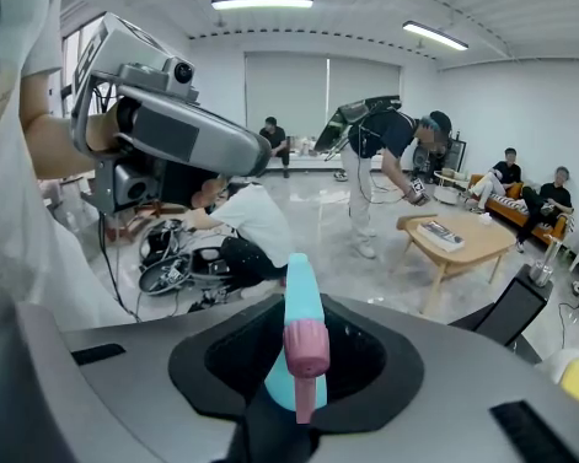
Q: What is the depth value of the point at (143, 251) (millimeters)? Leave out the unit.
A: 1459
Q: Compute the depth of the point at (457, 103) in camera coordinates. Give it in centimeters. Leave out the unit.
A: 231.2
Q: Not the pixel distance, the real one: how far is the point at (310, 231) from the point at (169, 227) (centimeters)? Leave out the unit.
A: 139.8
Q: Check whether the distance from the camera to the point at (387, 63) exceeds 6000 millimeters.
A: No.
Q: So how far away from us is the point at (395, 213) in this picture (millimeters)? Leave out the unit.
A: 2152
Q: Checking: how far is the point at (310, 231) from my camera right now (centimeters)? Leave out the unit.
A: 189.4
